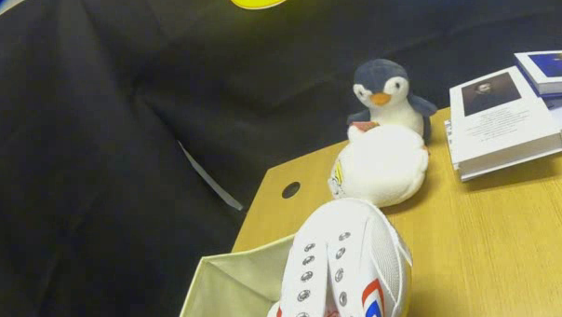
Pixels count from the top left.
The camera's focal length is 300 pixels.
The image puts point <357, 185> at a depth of 48 centimetres.
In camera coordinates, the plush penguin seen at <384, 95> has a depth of 51 centimetres.
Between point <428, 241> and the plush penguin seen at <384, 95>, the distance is 30 centimetres.
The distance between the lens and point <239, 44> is 79 centimetres.
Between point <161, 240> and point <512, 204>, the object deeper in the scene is point <161, 240>.
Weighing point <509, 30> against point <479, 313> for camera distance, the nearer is point <479, 313>.
